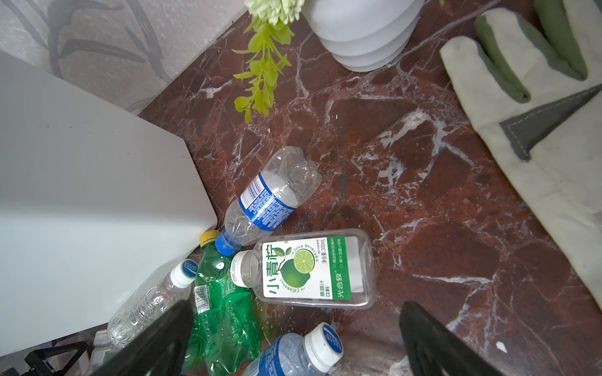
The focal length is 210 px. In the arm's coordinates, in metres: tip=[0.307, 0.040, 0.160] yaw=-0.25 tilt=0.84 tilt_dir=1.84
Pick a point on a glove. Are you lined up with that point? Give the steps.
Glove: at (527, 79)
Where the gripper would land if lowered straight down: (349, 277)
Error right in the image ≈ 0.153 m
Error up in the image ≈ 0.153 m
Image right, in the arm's axes = (cos(yaw), sin(yaw)) = (cos(-0.25), sin(-0.25)) = (0.969, -0.247)
Image up, in the arm's axes = (-sin(yaw), cos(yaw)) = (0.247, 0.969)
Move = error right × image right + error up × image up = 0.153 × (0.969, -0.247) + 0.153 × (0.247, 0.969) = (0.186, 0.110) m
New position = tip + move = (0.307, 0.040) + (0.186, 0.110) = (0.493, 0.150) m
Distance to move = √(0.186² + 0.110²) = 0.216 m
Lined up (within 0.02 m)? 0.216 ≥ 0.02, so no
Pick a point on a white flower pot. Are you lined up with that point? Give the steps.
White flower pot: at (364, 30)
Where the gripper would land if lowered straight down: (349, 277)
Error right in the image ≈ 0.036 m
Error up in the image ≈ 0.198 m
Image right, in the arm's axes = (cos(yaw), sin(yaw)) = (cos(-0.25), sin(-0.25)) = (0.969, -0.247)
Image up, in the arm's axes = (-sin(yaw), cos(yaw)) = (0.247, 0.969)
Move = error right × image right + error up × image up = 0.036 × (0.969, -0.247) + 0.198 × (0.247, 0.969) = (0.084, 0.183) m
New position = tip + move = (0.307, 0.040) + (0.084, 0.183) = (0.391, 0.223) m
Distance to move = √(0.084² + 0.183²) = 0.201 m
Lined up (within 0.02 m)? 0.201 ≥ 0.02, so no
